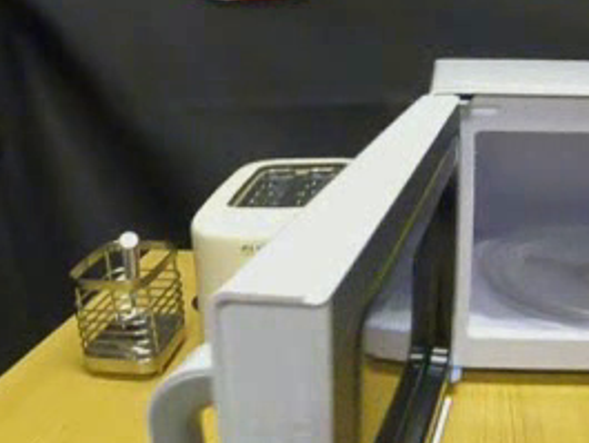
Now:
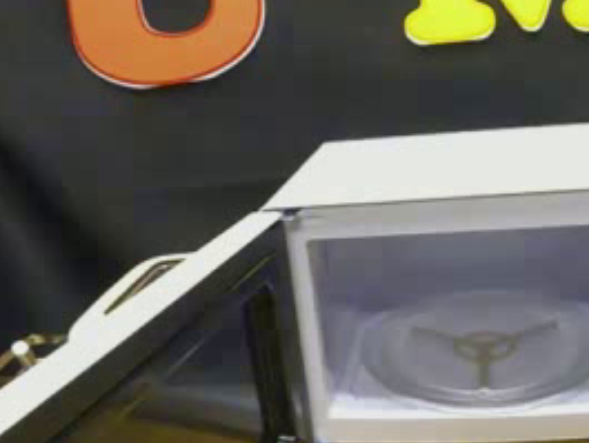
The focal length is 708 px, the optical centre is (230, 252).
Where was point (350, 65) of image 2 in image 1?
out of view
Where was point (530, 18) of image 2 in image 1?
out of view
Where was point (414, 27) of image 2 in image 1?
out of view
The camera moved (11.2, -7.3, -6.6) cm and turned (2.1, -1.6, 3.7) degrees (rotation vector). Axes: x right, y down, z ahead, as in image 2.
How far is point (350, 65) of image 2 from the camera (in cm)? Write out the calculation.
Match in image 1: out of view, so can't triangulate
Estimated depth ~ 84.4 cm
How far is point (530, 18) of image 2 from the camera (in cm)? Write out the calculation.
Match in image 1: out of view, so can't triangulate
Estimated depth ~ 77.7 cm
